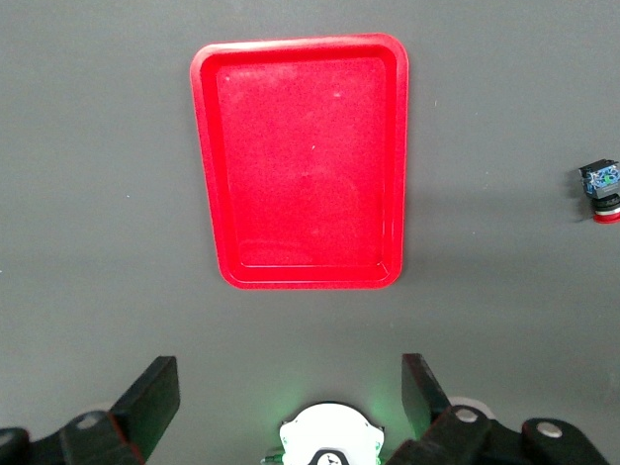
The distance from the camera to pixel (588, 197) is 0.508 meters.
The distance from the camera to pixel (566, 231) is 0.529 meters.
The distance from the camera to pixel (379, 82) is 0.480 meters.
